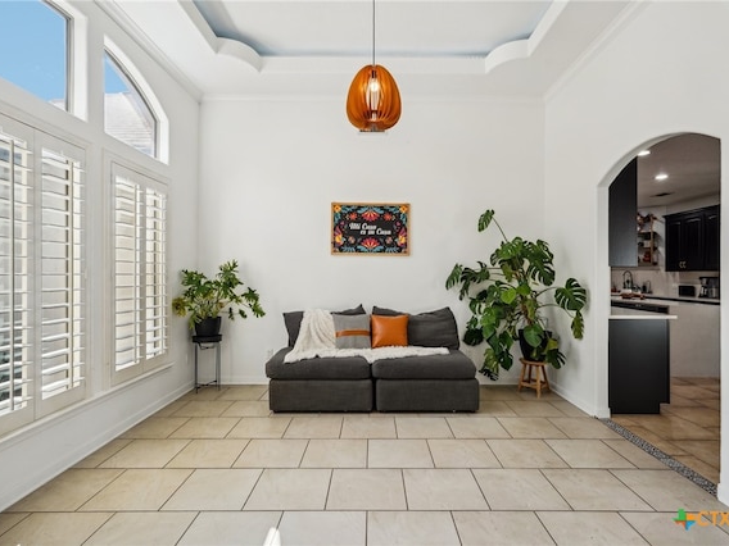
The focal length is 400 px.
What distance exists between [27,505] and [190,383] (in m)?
2.23

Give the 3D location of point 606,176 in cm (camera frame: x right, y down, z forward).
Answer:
(210, -84, 344)

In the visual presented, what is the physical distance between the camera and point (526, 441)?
3075mm

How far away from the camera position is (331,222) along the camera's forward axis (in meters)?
4.70

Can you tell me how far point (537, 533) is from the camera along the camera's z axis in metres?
1.99

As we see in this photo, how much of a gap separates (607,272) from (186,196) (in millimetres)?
4326

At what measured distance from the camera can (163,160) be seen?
4.10 m

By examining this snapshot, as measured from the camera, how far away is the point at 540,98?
4.64m

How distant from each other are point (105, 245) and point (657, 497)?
4.03 metres

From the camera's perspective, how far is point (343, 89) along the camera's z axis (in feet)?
14.7

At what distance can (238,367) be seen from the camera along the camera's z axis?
185 inches

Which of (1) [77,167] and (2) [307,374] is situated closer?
(1) [77,167]

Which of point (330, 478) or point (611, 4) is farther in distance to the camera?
point (611, 4)

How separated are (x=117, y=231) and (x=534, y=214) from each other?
4.26 metres

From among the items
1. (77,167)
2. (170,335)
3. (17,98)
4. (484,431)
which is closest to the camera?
(17,98)

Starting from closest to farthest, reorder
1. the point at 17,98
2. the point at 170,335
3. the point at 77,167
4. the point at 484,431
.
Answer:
the point at 17,98 → the point at 77,167 → the point at 484,431 → the point at 170,335

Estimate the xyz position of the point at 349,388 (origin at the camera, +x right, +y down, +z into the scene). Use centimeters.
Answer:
(-13, 107, 371)

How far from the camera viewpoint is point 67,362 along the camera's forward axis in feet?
8.91

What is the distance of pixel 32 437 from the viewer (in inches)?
95.8

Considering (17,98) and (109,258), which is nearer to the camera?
(17,98)

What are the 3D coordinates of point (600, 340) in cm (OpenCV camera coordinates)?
(212, 61, 356)

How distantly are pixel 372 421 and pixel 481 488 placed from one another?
4.27ft

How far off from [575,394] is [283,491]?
2988 millimetres
